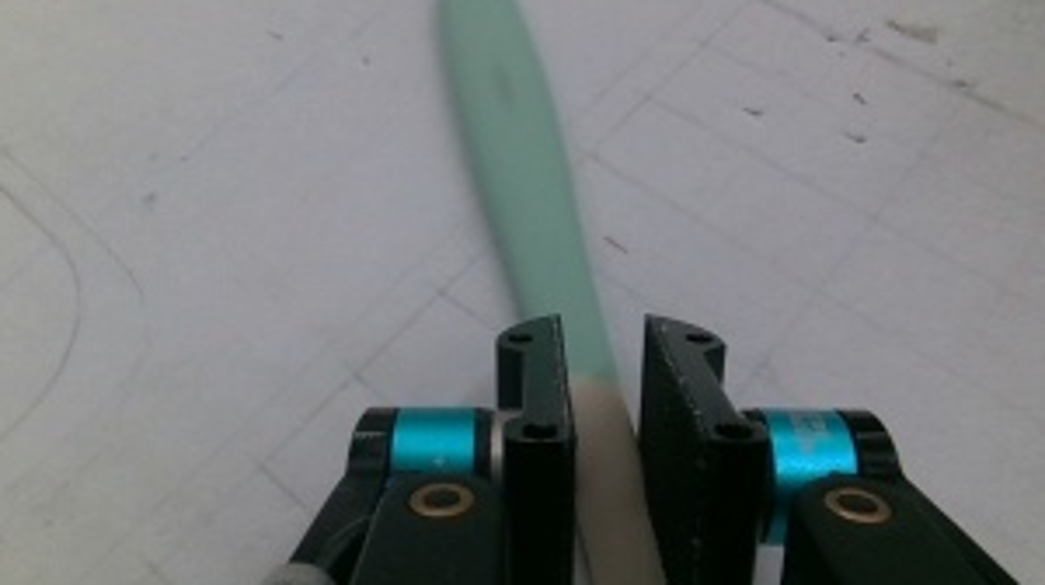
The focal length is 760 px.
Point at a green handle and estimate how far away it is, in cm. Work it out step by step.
Location: (496, 74)
Edge pixels: (478, 184), (565, 161)
Size in pixels = √((565 − 478)² + (184 − 161)²) = 90 px
Real size ≈ 1.7 cm
Depth = focal length × real size / size in pixels = 760 × 1.7 / 90 = 14.4 cm
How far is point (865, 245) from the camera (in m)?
0.130
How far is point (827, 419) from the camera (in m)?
0.077
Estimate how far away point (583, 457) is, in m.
0.098
